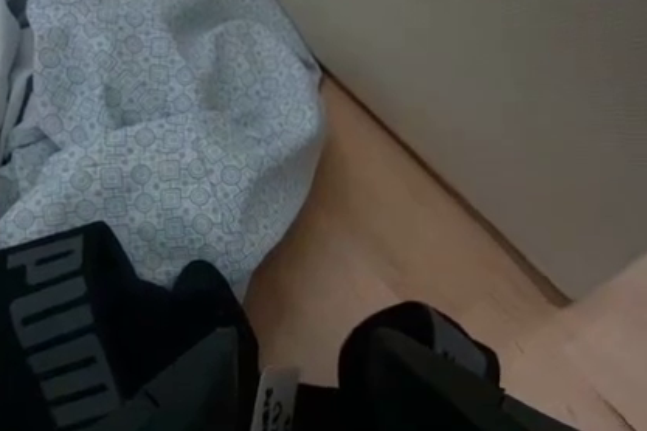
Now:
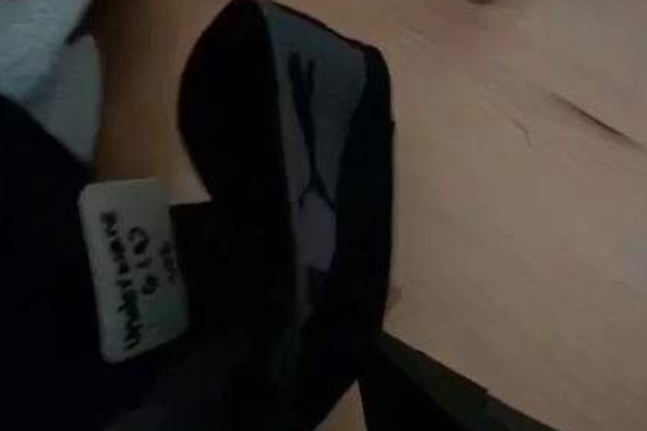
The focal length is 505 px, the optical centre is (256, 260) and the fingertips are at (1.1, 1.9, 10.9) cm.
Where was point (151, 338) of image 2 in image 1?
out of view
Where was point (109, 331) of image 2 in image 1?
out of view
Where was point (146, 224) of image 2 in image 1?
[284, 399]
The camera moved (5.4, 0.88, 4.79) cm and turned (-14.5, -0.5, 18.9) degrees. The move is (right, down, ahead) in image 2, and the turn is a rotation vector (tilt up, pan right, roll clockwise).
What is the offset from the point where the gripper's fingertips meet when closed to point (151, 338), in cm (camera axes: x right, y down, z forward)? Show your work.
In image 1: out of view, so can't triangulate
Depth ≈ 15.1 cm
Right of the camera = (x - centre x) × depth / focal length = (151 - 256) × 15.1 / 505 = -3.1 cm
Down from the camera = (y - centre y) × depth / focal length = (338 - 260) × 15.1 / 505 = 2.3 cm
Offset = (right, down, depth) - fingertips = (-3.1, 2.3, 15.1) - (1.1, 1.9, 10.9) = (-4.2, 0.4, 4.2) cm
Between the fingers? no
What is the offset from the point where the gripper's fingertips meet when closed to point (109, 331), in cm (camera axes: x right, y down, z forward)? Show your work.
In image 1: out of view, so can't triangulate
Depth ≈ 13.7 cm
Right of the camera = (x - centre x) × depth / focal length = (109 - 256) × 13.7 / 505 = -4.0 cm
Down from the camera = (y - centre y) × depth / focal length = (331 - 260) × 13.7 / 505 = 1.9 cm
Offset = (right, down, depth) - fingertips = (-4.0, 1.9, 13.7) - (1.1, 1.9, 10.9) = (-5.1, 0.0, 2.8) cm
Between the fingers? no
